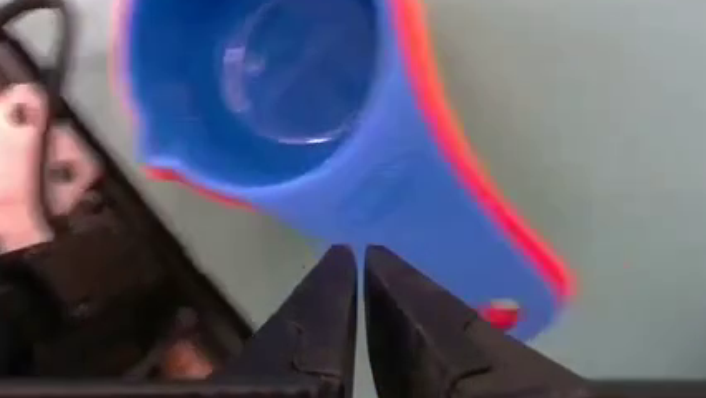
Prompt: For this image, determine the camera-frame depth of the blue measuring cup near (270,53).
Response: approximately 6.8 inches

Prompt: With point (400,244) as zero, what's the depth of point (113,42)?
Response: approximately 2.4 inches

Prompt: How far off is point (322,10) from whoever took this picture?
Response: approximately 6.6 inches

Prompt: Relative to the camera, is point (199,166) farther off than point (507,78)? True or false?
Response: false

